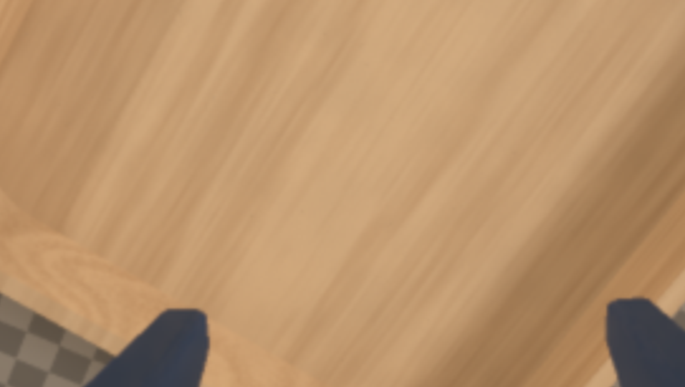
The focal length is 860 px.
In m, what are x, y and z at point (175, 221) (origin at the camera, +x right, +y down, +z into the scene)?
(-0.052, 0.008, 0.278)

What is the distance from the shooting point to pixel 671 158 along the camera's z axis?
25.1cm

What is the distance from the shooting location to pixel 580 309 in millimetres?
275

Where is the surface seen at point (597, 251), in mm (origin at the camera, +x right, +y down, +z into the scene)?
(80, 18, 266)

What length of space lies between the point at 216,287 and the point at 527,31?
128mm

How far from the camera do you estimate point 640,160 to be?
252 millimetres

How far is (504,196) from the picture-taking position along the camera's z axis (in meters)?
0.262

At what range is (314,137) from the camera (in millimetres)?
261

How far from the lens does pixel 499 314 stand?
27.9cm

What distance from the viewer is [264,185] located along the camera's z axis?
10.60 inches

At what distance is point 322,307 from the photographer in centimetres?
28.4
